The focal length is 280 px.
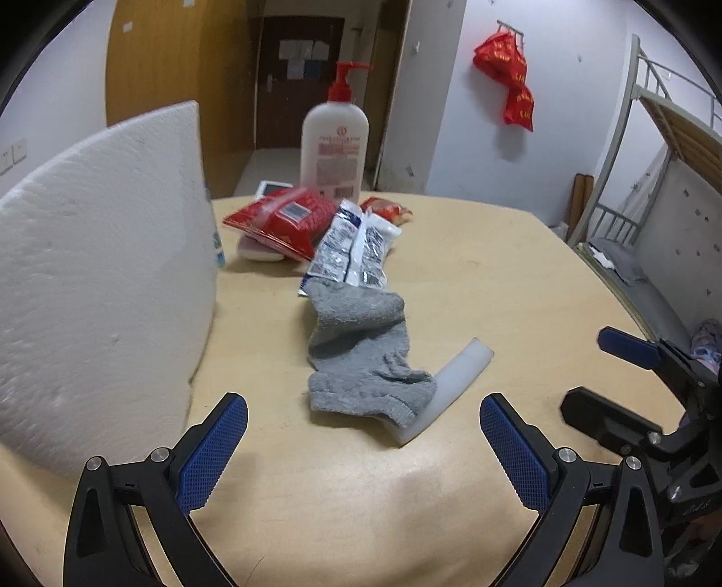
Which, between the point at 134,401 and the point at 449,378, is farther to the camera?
the point at 449,378

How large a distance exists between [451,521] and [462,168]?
1.71 metres

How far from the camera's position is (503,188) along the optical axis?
5.087 feet

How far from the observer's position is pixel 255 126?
2.89m

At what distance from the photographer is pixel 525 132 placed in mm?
1251

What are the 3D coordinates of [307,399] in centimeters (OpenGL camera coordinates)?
(-3.6, -5.5, -17.0)

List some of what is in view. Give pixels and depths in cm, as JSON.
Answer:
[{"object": "grey sock", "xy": [361, 352], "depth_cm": 18.6}]

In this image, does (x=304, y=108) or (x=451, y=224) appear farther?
(x=304, y=108)

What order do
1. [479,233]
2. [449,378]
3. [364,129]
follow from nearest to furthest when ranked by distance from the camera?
[449,378], [364,129], [479,233]

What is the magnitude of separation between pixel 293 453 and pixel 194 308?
0.11 metres

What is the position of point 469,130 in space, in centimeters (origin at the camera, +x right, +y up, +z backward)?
(59.7, 103.3, -122.7)

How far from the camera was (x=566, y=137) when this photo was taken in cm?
127.2

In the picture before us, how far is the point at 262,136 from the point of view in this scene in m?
3.04

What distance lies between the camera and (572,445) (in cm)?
15.7

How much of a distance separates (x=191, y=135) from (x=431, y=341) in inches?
8.70

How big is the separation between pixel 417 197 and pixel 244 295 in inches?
13.11

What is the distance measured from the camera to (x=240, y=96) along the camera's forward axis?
1802mm

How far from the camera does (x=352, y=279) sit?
23.8 cm
